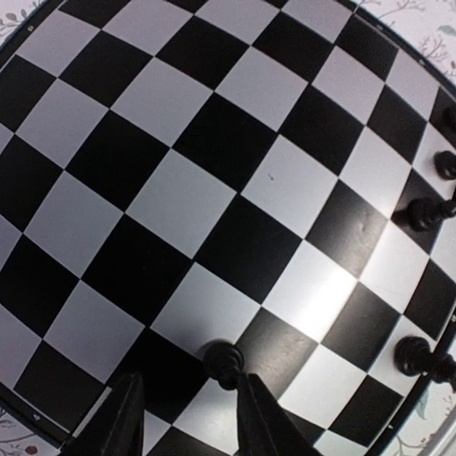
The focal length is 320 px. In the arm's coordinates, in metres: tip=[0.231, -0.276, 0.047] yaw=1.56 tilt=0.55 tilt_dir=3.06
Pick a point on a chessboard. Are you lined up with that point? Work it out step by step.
Chessboard: pixel (161, 180)
Where the gripper would land: (188, 361)
Gap right in the picture ≈ -0.011 m
Gap up in the picture ≈ 0.071 m
Picture right, in the arm's axes = (cos(yaw), sin(yaw)) = (cos(1.56), sin(1.56)) = (0.011, 1.000)
Picture up, in the arm's axes = (-sin(yaw), cos(yaw)) = (-1.000, 0.011)
Move = gap right × picture right + gap up × picture up = -0.011 × (0.011, 1.000) + 0.071 × (-1.000, 0.011) = (-0.071, -0.010) m
New position = tip + move = (0.231, -0.276) + (-0.071, -0.010) = (0.160, -0.286) m
Distance to move = √((-0.071)² + (-0.010)²) = 0.072 m
Lined up (within 0.02 m)? 0.072 ≥ 0.02, so no
